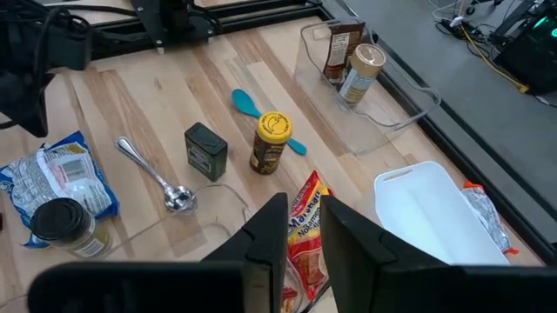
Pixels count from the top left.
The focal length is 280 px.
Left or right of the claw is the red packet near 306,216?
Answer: right
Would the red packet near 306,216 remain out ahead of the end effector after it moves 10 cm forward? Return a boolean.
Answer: True
